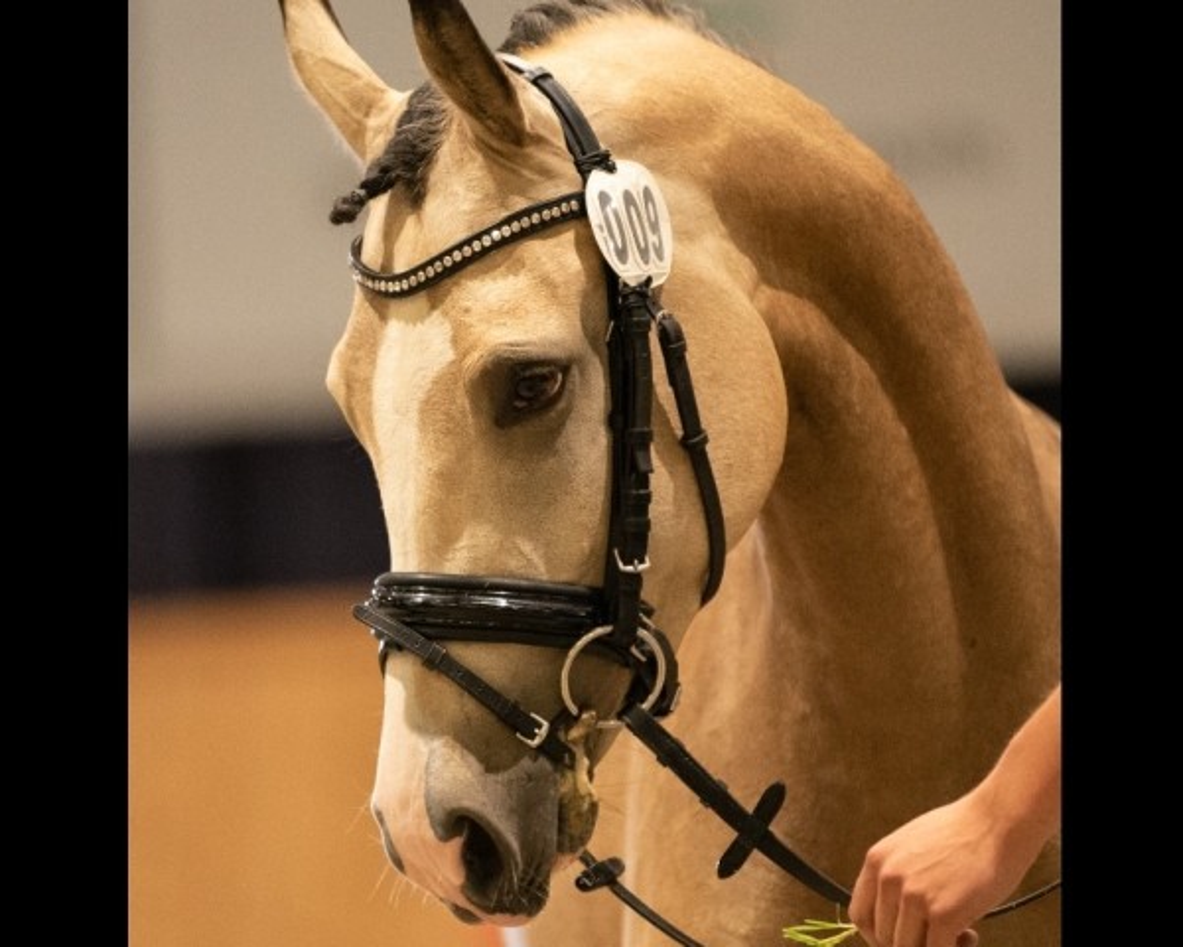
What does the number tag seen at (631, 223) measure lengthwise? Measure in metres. ~0.09 m
